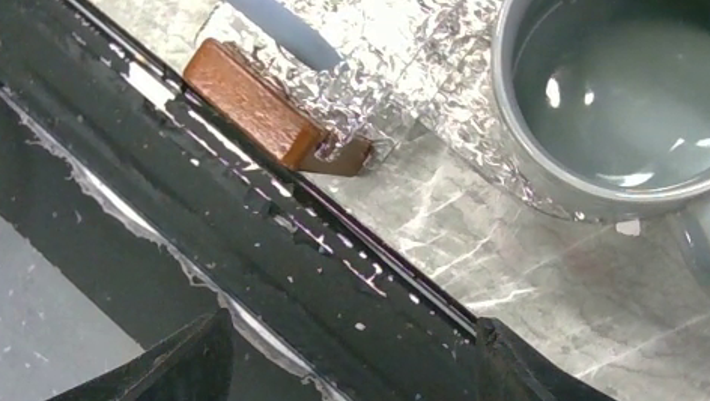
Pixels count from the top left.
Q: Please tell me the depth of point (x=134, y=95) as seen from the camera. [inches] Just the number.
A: 13.7
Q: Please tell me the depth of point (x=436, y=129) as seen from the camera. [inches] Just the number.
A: 11.7
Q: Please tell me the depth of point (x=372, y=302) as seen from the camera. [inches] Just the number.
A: 12.1
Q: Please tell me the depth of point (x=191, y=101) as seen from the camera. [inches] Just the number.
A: 13.3
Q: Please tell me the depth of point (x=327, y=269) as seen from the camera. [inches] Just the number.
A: 12.4
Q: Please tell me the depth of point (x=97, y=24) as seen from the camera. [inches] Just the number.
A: 14.0
